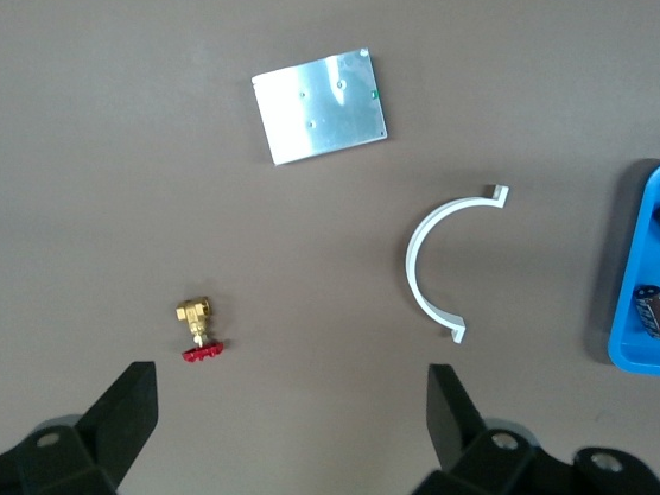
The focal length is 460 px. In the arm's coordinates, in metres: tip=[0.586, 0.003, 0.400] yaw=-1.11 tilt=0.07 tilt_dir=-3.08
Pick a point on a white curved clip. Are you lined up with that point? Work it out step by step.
White curved clip: pixel (448, 319)
Going straight down, the gripper lands at: (321, 215)
Error right in the picture ~ 0.152 m
Error up in the picture ~ -0.129 m
Picture right, in the arm's axes = (cos(yaw), sin(yaw)) = (cos(-1.11), sin(-1.11)) = (0.445, -0.896)
Picture up, in the arm's axes = (-sin(yaw), cos(yaw)) = (0.896, 0.445)
Move = error right * picture right + error up * picture up = 0.152 * (0.445, -0.896) + (-0.129) * (0.896, 0.445) = (-0.048, -0.194) m
Goal = tip + move = (0.586, 0.003) + (-0.048, -0.194) = (0.538, -0.191) m
Distance to move = sqrt((-0.048)**2 + (-0.194)**2) = 0.200 m
Lined up (within 0.02 m)? 0.200 >= 0.02, so no
